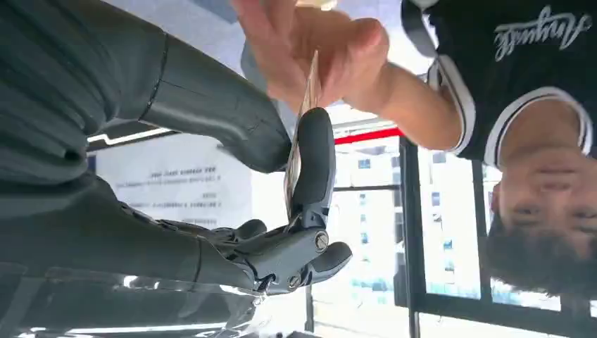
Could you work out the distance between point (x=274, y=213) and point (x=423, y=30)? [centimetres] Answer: 300.8 cm
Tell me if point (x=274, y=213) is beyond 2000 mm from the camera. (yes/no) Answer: yes
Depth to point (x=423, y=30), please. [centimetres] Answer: Estimated at 88.1 cm.
